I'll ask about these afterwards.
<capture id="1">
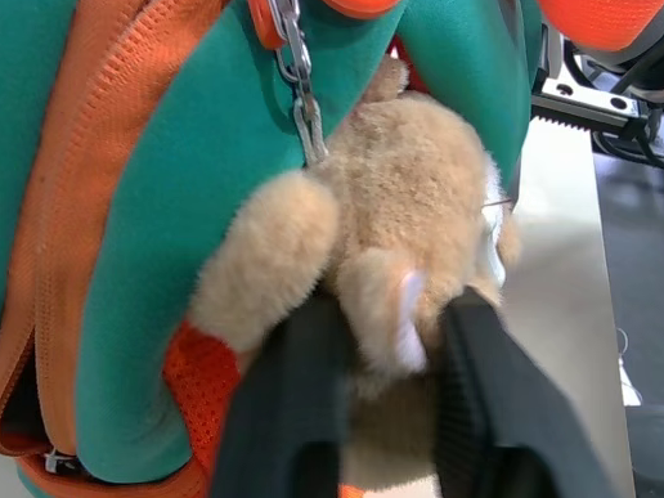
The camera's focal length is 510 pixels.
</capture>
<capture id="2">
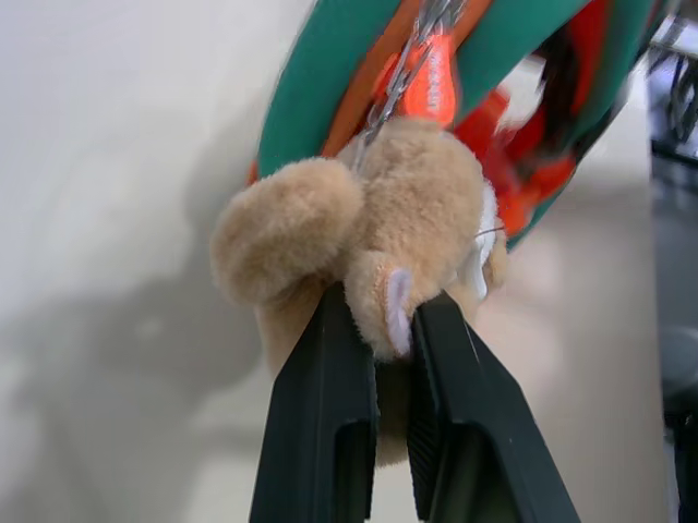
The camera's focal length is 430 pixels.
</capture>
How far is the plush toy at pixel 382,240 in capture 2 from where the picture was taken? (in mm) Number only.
78
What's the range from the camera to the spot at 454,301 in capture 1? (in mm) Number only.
78
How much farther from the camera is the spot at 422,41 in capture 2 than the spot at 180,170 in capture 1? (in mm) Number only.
34
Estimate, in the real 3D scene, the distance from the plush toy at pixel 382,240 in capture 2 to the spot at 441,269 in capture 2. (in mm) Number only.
13
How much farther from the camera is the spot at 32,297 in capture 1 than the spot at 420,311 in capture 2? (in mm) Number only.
21
